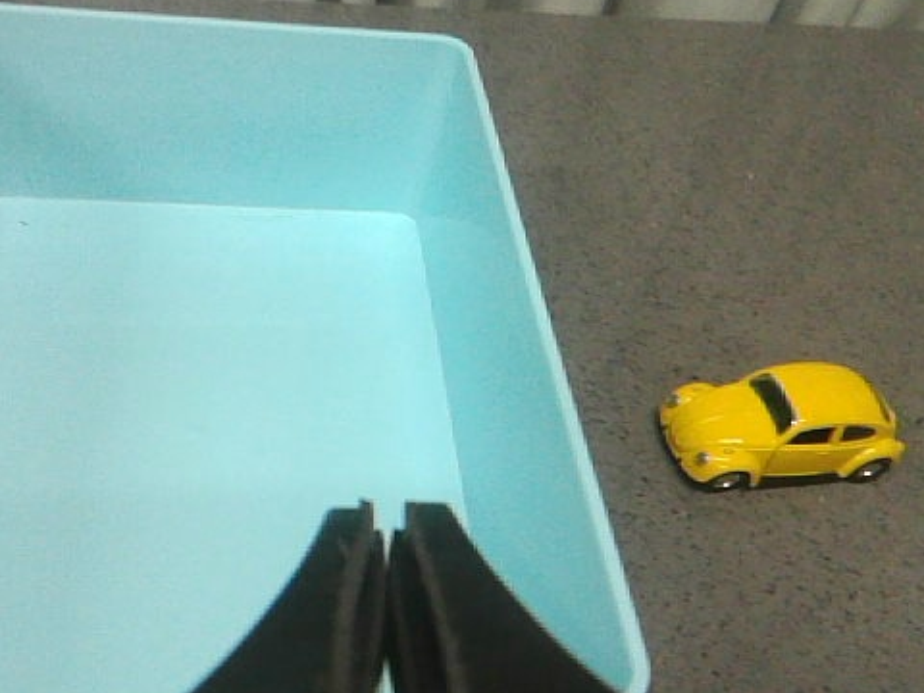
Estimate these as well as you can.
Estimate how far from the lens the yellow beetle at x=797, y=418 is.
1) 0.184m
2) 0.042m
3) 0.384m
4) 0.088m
3
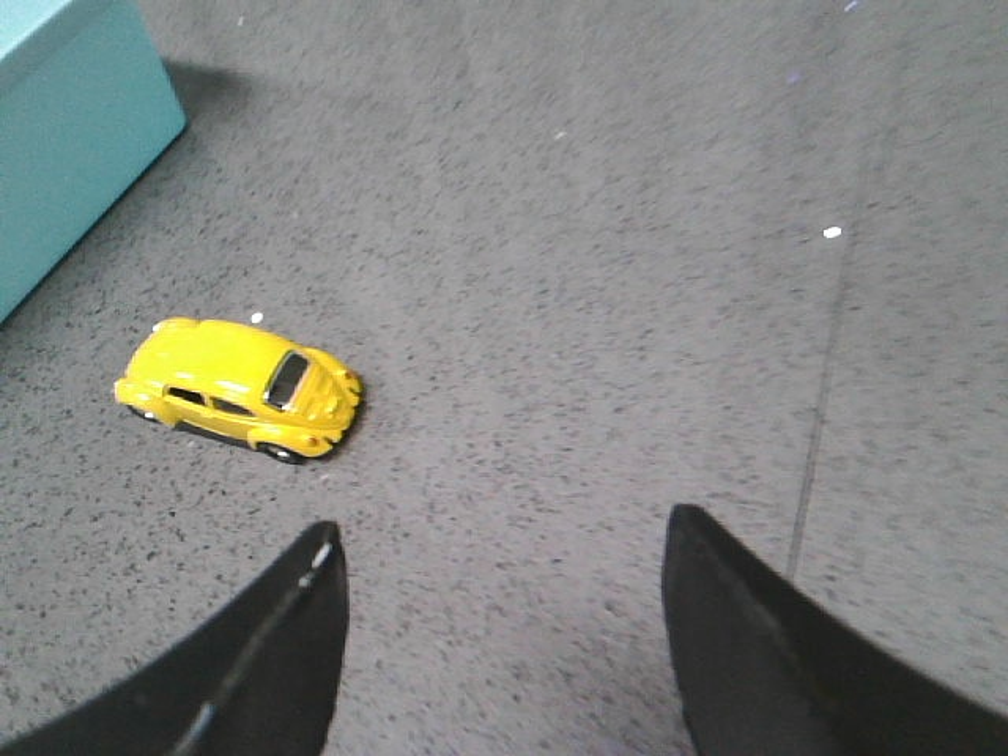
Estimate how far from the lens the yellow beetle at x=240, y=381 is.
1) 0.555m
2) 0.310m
2
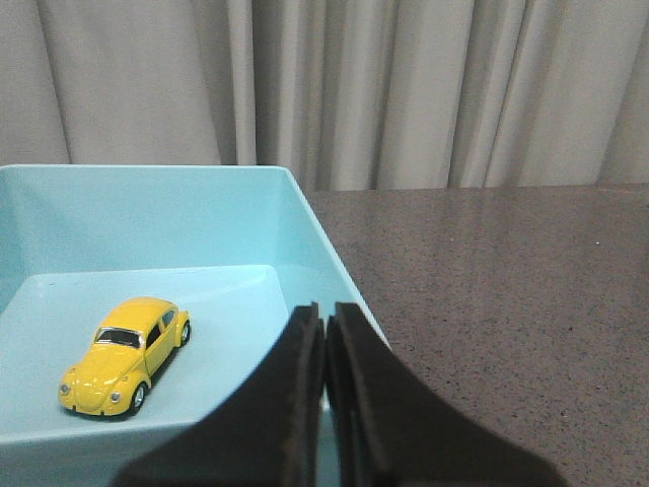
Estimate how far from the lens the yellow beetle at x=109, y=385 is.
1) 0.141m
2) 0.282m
2
